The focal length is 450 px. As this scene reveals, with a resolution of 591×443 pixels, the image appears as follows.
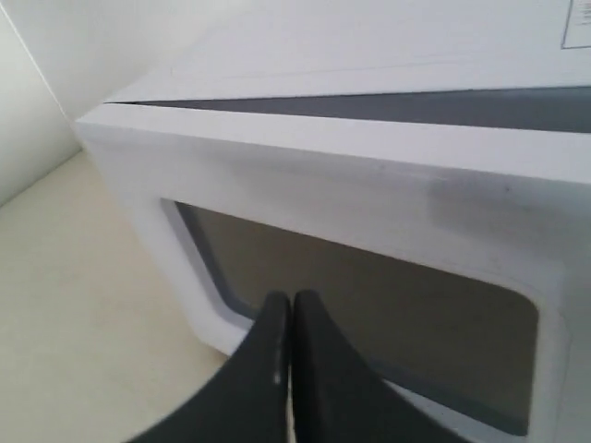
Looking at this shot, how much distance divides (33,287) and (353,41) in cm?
54.7

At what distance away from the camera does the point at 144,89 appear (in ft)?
1.028

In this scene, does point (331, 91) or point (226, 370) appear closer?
point (226, 370)

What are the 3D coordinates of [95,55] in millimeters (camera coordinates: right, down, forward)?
(-316, -233, 730)

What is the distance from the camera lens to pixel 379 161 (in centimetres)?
18.1

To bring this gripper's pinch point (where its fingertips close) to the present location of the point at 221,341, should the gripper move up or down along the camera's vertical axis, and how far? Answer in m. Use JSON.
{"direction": "down", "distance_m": 0.092}

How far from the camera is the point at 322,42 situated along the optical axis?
303 millimetres

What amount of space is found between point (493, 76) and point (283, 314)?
155 mm

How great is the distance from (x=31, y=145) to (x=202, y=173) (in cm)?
73.7

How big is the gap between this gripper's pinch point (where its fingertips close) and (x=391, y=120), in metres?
0.110

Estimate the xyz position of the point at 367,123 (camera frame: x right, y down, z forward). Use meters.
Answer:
(0.032, -0.035, 0.199)

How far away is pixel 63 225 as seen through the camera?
2.388 ft

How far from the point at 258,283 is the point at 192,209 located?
7.5cm

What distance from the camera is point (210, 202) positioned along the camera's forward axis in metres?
0.269

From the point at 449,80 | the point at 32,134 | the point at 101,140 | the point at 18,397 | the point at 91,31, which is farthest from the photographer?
the point at 32,134

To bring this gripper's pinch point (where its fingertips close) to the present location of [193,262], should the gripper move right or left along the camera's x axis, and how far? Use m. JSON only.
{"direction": "left", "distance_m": 0.075}

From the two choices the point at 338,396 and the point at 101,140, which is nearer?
the point at 338,396

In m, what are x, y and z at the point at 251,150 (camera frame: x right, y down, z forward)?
(-0.021, -0.025, 0.222)

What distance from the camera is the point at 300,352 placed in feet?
0.301

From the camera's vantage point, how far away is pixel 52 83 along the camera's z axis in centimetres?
83.5

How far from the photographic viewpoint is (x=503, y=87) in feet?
0.625

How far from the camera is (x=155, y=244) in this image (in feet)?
1.113

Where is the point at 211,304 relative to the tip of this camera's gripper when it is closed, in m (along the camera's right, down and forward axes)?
(-0.067, 0.052, 0.255)

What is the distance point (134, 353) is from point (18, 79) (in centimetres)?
58.6

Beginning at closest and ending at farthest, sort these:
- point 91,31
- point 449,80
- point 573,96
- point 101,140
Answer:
point 573,96 → point 449,80 → point 101,140 → point 91,31

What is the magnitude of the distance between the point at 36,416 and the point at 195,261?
25.5 cm

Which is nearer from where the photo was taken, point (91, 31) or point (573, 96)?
point (573, 96)
